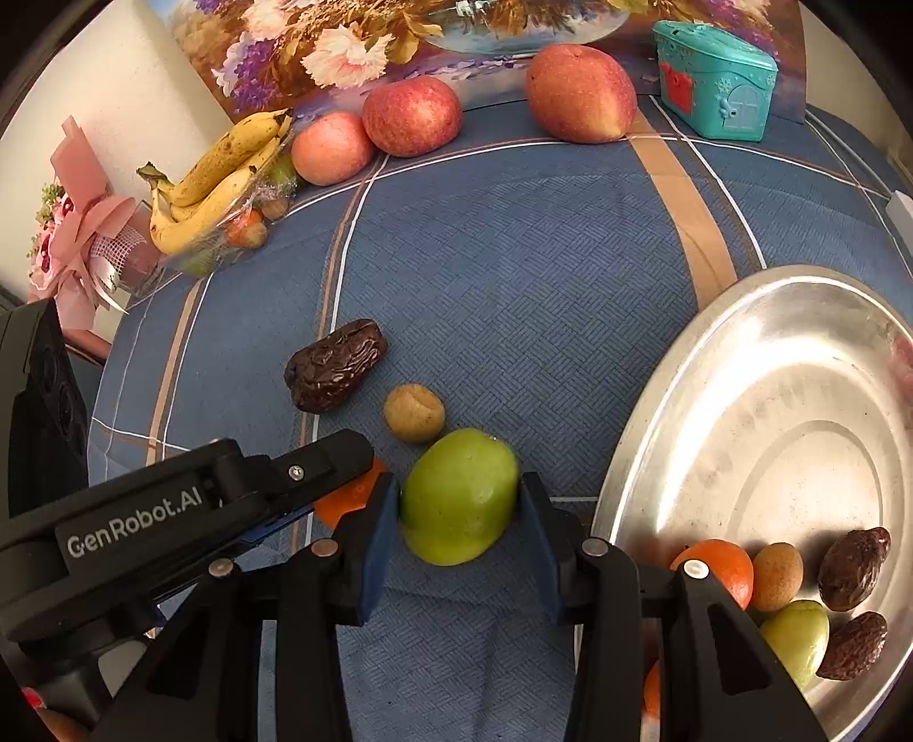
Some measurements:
If depth keying removed only the more distant of the dark wrinkled date and the green fruit at pixel (460,497), would the green fruit at pixel (460,497) disappear from the picture?
No.
Which of the dark wrinkled date or the green fruit at pixel (460,497) has the larger y coordinate if y increases downward in the image?
The green fruit.
If this photo were converted to a disparity image with closer points shown lighter, which would be darker, the green fruit at pixel (460,497) or the dark wrinkled date?
The dark wrinkled date.
